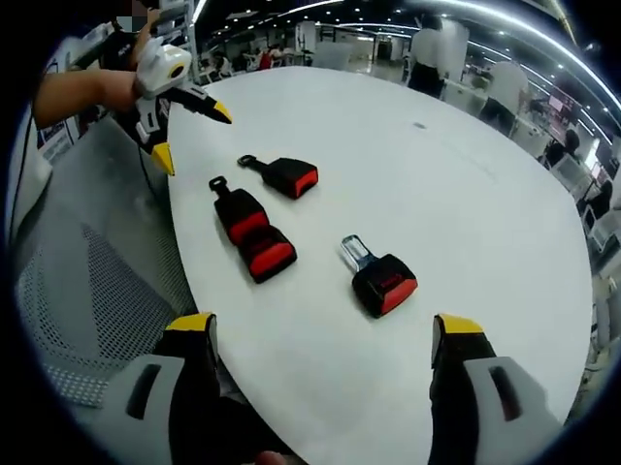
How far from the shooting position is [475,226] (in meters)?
0.264

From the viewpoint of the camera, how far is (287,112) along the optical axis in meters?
0.507

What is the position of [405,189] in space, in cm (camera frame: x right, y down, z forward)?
(14.6, -7.3, 31.3)

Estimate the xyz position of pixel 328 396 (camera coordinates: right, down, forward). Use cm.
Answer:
(1.0, 13.9, 13.4)

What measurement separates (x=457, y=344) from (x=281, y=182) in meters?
0.270

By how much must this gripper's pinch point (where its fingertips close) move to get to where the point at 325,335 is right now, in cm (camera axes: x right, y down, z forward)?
(0.4, 3.2, 4.6)

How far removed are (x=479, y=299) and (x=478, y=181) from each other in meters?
0.318

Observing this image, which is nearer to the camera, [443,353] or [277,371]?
[443,353]

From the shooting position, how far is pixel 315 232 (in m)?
0.251

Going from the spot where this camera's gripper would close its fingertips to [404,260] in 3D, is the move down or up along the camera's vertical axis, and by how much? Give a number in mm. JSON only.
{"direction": "up", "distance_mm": 30}

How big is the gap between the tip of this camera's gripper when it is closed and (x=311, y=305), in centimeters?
6.7

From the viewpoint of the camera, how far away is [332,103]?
1.821 feet

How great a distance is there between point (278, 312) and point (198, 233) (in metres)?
0.158

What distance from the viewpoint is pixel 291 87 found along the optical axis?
70.4 centimetres

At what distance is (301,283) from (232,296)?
74mm

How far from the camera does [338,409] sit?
126 mm

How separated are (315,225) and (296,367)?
16.8 cm

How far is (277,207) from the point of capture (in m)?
0.279

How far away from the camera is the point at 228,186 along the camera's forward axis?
0.312 metres

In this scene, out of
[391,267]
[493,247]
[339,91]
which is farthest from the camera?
[339,91]

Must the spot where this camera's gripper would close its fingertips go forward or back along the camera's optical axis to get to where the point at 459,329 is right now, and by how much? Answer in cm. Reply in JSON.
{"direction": "back", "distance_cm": 4.9}

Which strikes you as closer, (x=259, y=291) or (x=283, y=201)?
(x=259, y=291)

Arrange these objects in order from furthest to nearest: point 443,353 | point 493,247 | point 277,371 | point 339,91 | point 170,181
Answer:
point 339,91
point 170,181
point 493,247
point 277,371
point 443,353

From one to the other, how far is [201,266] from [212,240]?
0.040 metres

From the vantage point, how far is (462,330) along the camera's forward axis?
2.96 inches

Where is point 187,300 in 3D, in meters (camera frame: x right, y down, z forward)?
(-0.145, 0.077, 0.191)

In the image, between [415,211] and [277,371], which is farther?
[415,211]
